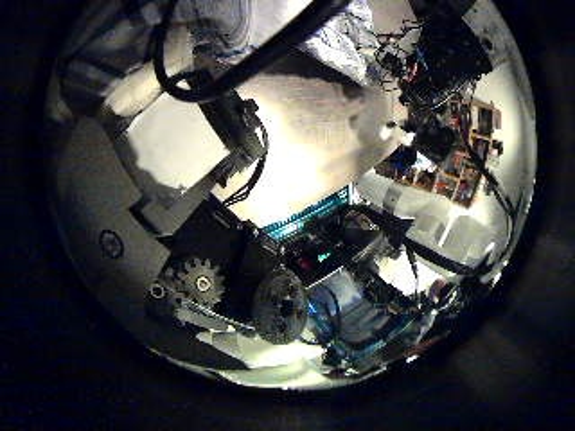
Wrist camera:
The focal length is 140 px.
Depth-wise, the spot at pixel <349, 81> or the spot at pixel <279, 112>: which comes first?
Answer:
the spot at pixel <279, 112>
From where the camera is, is the spot at pixel <396, 182> the more distant one compared to the spot at pixel <335, 160>? Yes or no?
Answer:
yes
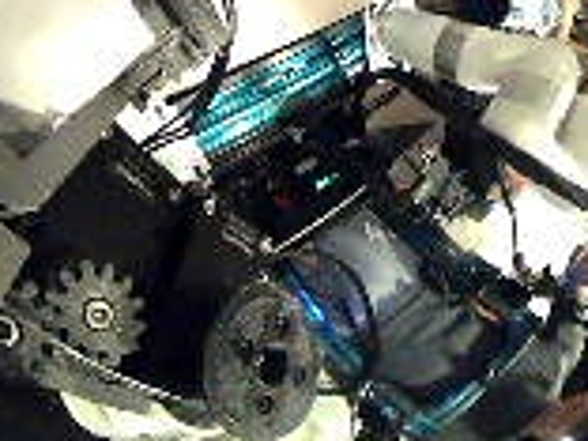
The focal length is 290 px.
Depth-wise, the spot at pixel <533, 58> or the spot at pixel <476, 84>: which comes first?
Answer:
the spot at pixel <533, 58>
From where the camera is, is the spot at pixel <228, 133> the more distant one compared to the spot at pixel <269, 39>? Yes or no?
Answer:
yes
